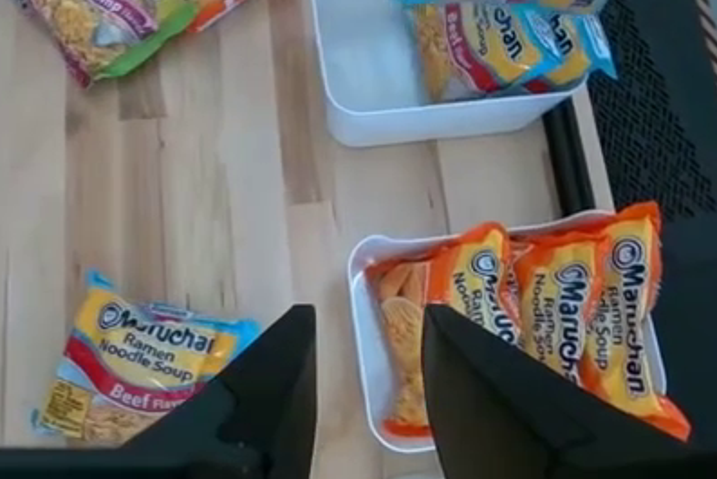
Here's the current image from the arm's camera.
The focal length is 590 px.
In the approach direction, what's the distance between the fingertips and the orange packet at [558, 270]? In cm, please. about 25.3 centimetres
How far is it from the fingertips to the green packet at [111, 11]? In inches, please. about 17.4 inches
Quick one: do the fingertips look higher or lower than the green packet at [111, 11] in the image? lower
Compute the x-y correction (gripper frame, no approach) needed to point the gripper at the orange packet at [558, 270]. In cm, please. right: 15.0 centimetres and down: 10.3 centimetres
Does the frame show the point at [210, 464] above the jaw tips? no
